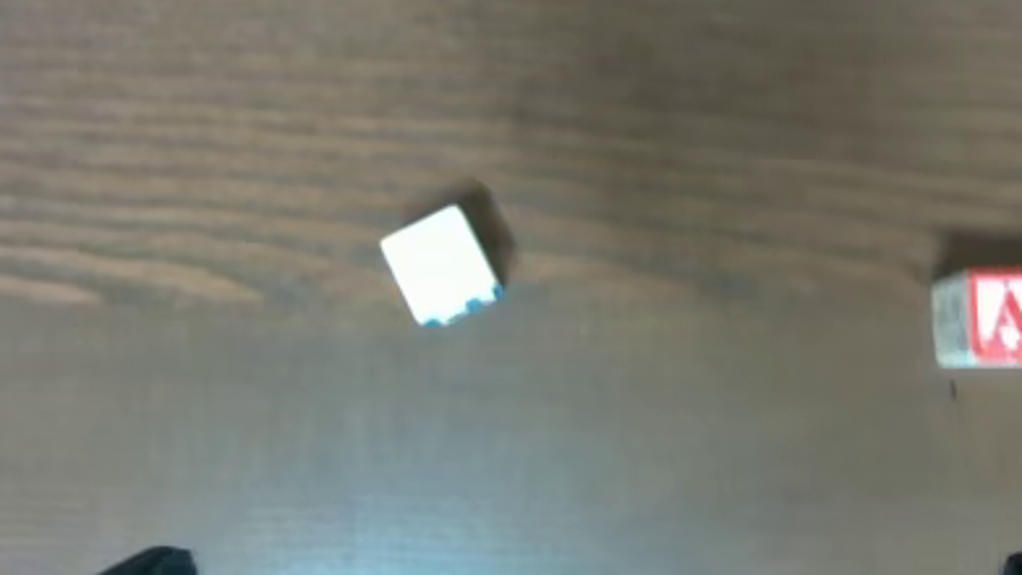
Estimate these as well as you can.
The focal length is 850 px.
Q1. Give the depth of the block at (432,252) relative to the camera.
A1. 0.286 meters

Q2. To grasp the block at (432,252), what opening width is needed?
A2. 0.031 meters

